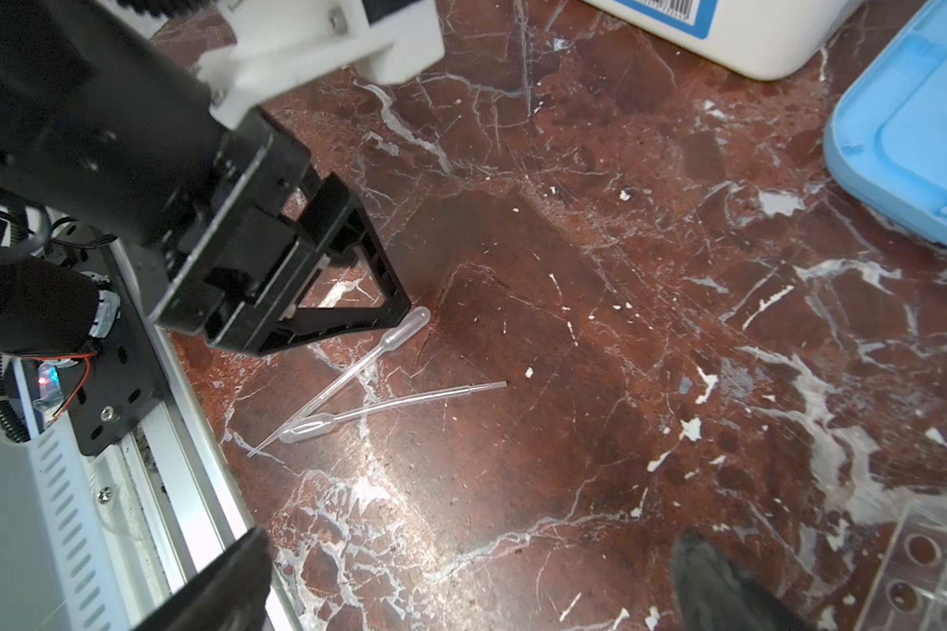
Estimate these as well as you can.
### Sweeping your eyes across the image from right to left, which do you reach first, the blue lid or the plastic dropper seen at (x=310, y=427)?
The blue lid.

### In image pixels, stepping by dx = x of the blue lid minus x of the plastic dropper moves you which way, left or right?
Right.

